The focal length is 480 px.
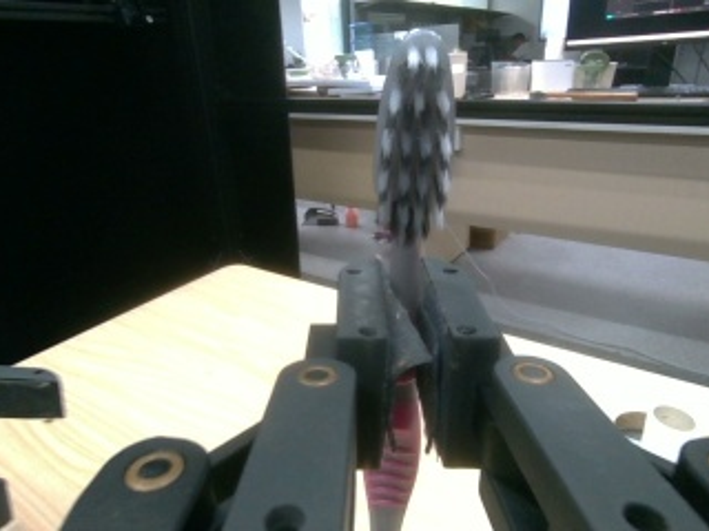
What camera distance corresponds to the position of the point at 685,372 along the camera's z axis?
141.0 cm

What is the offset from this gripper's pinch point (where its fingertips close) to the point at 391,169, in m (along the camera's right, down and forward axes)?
(-0.002, -0.023, -0.028)

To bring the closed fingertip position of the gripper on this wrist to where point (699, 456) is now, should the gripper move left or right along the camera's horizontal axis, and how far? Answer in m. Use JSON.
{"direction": "right", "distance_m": 0.031}

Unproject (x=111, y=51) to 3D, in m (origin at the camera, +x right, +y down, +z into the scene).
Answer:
(-0.645, -0.569, 1.271)

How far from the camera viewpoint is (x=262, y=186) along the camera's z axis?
149.6cm

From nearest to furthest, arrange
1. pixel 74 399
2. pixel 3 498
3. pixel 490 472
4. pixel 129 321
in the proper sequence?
pixel 490 472
pixel 3 498
pixel 74 399
pixel 129 321

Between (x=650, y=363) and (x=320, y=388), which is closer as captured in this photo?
(x=320, y=388)

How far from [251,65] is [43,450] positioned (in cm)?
119.9

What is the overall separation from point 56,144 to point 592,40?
5.456 feet

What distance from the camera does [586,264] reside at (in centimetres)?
208.7

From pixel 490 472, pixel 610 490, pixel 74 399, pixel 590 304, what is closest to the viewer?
pixel 610 490

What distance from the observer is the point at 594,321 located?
167.6 cm

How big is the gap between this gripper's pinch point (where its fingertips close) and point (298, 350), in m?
0.391

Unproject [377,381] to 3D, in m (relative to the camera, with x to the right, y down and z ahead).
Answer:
(0.004, 0.019, 0.078)

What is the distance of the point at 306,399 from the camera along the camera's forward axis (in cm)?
6.4

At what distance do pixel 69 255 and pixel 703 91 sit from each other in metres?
1.858

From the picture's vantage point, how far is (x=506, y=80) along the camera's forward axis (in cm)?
170.9

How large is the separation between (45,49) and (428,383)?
141.7 centimetres

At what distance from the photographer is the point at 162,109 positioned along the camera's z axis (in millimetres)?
1415

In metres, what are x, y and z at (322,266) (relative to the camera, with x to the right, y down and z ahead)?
(-0.147, 0.005, 2.215)

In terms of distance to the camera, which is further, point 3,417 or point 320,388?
point 3,417

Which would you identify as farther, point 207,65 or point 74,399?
point 207,65

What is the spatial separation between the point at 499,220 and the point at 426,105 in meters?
1.636

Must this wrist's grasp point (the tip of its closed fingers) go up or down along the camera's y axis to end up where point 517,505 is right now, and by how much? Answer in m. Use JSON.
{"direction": "down", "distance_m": 0.027}

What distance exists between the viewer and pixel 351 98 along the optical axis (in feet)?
3.951

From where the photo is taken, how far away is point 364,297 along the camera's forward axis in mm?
89
